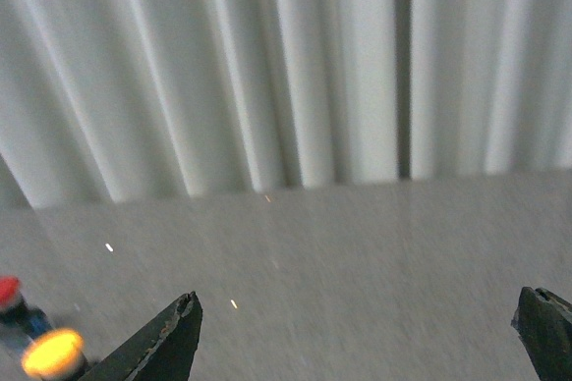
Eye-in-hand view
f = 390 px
Does a 0.1 meters forward stroke of the gripper leave the fingertips short of the red-capped button? Write 1 for yes and 0 for no.
1
Please determine whether the yellow cap at x=53, y=356 is within 0.37 meters of the gripper's fingertips in straight-line distance. Write 1 for yes and 0 for no.
1
Is the gripper to the right of the red-capped button? Write 1 for yes and 0 for no.
1
